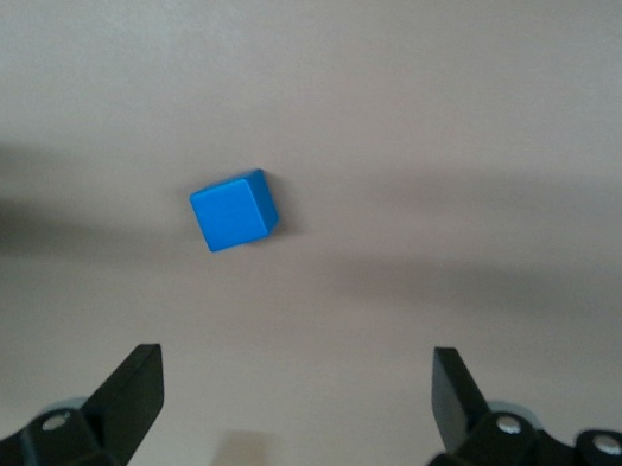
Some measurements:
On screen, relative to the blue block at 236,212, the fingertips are lower.
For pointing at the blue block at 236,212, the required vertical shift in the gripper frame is up.
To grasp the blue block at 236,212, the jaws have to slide left.
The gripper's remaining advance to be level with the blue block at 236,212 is 19.4 centimeters.
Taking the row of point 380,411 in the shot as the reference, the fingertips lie above it.
